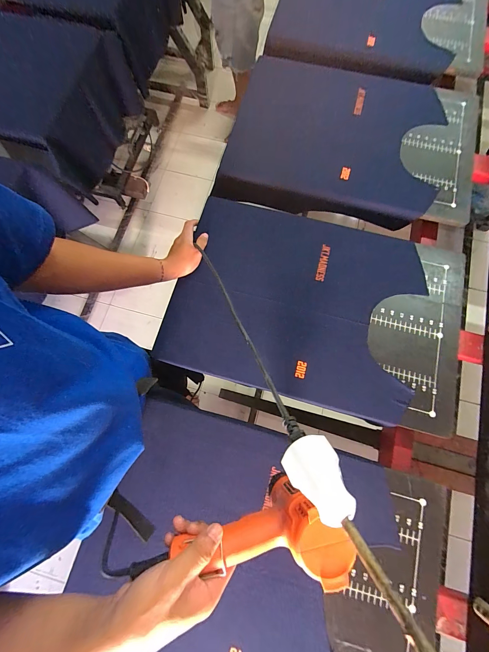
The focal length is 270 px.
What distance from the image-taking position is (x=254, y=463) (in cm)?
50.4

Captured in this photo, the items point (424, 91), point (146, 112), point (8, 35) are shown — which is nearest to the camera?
point (424, 91)

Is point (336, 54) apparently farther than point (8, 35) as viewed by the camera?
No

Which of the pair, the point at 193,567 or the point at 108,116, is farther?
the point at 108,116

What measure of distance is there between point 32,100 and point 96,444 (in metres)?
1.371

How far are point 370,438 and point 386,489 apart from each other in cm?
14.0

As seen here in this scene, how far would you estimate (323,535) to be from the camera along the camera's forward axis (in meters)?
0.261

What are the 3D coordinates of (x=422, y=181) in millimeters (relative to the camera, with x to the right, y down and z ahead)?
(434, -352, 661)

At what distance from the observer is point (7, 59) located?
948 millimetres

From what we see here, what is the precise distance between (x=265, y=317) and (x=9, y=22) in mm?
1346

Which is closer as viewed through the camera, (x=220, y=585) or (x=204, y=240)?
(x=220, y=585)

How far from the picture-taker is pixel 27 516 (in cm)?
24.9

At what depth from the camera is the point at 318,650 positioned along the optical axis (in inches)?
16.96

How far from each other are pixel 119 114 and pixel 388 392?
1316mm

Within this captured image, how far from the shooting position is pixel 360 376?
539mm

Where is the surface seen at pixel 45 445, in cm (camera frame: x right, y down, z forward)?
(-18.7, 11.2, 25.4)

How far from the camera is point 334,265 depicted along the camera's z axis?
60.2cm

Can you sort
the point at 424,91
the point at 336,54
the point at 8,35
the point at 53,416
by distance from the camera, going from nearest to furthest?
the point at 53,416, the point at 424,91, the point at 336,54, the point at 8,35

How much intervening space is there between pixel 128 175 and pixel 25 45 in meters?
0.686

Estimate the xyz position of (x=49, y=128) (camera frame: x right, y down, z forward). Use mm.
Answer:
(-782, -793, 1086)

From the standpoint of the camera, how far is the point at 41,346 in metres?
0.257

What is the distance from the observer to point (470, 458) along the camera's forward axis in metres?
0.597

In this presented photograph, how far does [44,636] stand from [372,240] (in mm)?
774
